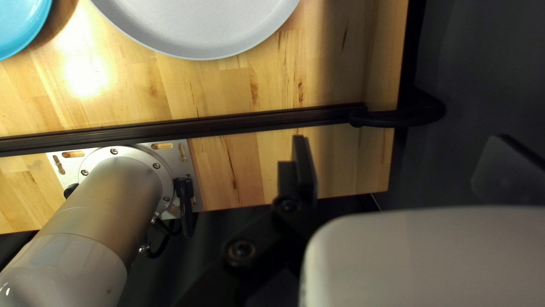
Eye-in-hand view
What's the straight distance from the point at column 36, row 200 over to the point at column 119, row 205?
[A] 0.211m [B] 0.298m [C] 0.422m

A

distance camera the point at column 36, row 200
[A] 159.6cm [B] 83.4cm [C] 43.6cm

C

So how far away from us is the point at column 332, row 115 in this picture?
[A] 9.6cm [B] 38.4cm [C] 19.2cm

B

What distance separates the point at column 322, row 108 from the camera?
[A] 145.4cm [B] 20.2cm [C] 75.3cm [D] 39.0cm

D

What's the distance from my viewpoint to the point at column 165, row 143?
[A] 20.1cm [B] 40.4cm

B

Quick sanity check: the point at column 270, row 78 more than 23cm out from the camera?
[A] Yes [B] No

A

